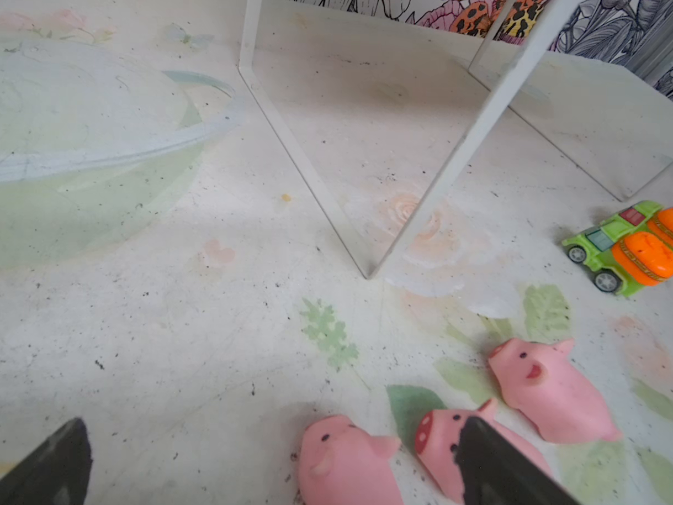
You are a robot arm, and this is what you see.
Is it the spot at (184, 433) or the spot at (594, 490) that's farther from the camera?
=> spot at (594, 490)
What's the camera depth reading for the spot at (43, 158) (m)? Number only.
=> 0.177
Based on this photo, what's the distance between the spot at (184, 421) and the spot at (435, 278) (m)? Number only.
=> 0.154
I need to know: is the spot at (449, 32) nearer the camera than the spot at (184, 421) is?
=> no
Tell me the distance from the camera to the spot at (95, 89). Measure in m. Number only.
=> 0.221
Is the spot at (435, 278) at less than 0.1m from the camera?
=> no
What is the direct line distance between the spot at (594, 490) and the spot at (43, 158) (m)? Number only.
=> 0.304
